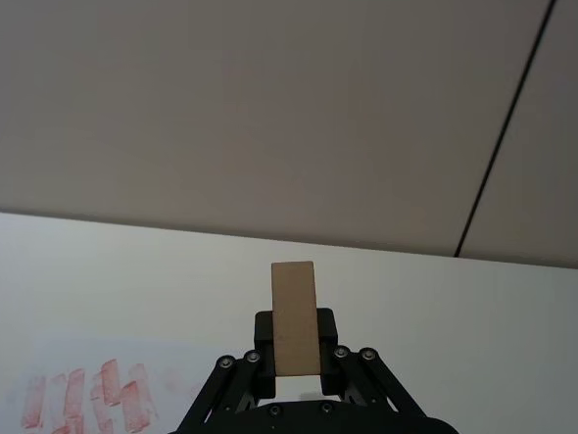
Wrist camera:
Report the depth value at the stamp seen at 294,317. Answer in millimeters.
Depth: 162 mm.

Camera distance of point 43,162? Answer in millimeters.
The depth is 424 mm.

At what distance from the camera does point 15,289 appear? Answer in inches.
About 14.8 in from the camera.

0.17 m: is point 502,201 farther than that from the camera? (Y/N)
Y

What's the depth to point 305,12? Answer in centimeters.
Approximately 29.3 cm.

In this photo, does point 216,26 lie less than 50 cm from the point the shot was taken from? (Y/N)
Y

